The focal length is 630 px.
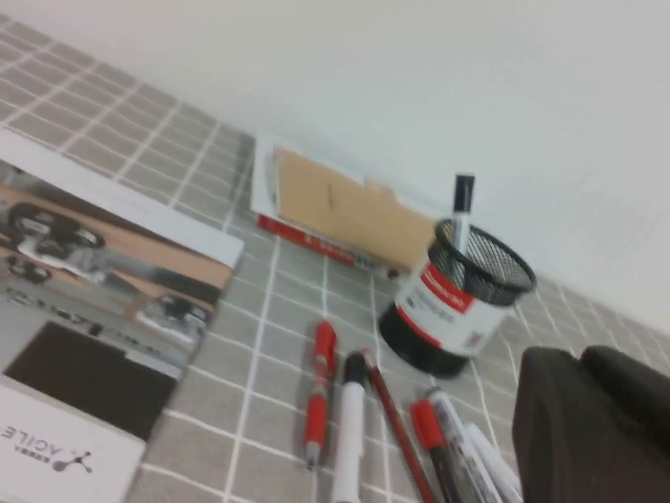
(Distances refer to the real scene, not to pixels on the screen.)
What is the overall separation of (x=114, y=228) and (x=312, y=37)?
364mm

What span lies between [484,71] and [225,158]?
0.307 metres

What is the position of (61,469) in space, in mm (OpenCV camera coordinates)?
(-120, 94, 288)

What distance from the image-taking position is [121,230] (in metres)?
0.469

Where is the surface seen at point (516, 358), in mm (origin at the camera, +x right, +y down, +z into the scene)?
(177, 93, 601)

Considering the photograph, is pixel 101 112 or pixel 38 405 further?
pixel 101 112

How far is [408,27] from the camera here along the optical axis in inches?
27.65

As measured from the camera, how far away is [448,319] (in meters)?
0.484

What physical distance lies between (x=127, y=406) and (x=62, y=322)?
68 mm

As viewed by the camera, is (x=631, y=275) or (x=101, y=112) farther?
(x=631, y=275)

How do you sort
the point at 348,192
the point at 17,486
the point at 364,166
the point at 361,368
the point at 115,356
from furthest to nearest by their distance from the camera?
the point at 364,166 > the point at 348,192 > the point at 361,368 > the point at 115,356 > the point at 17,486

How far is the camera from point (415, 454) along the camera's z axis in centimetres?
40.7

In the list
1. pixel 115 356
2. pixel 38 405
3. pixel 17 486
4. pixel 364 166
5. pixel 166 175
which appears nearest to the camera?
pixel 17 486

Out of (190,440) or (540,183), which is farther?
(540,183)

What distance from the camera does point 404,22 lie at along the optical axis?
700mm

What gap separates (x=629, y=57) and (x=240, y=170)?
1.462ft

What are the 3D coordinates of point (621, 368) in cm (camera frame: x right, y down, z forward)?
(4.6, 1.7, 10.0)

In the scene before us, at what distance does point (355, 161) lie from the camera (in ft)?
2.570

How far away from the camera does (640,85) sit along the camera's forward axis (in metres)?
0.720

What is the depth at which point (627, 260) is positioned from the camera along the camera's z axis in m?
0.832

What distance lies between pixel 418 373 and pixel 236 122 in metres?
0.411

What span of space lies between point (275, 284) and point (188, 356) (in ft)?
0.445

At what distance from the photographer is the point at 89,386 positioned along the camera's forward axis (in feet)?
1.092
